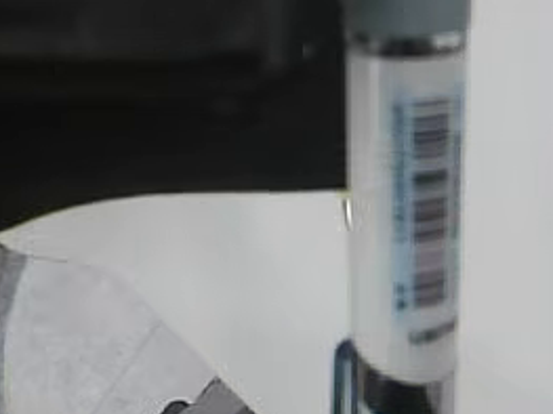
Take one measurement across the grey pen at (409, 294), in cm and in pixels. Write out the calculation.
Actual span ≈ 1.0 cm
Edge pixels: (352, 294), (457, 294)
Span in the image = 457 − 352 = 105 px
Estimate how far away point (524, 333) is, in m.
0.360
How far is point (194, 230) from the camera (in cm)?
39.7
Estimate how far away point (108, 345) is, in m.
1.162
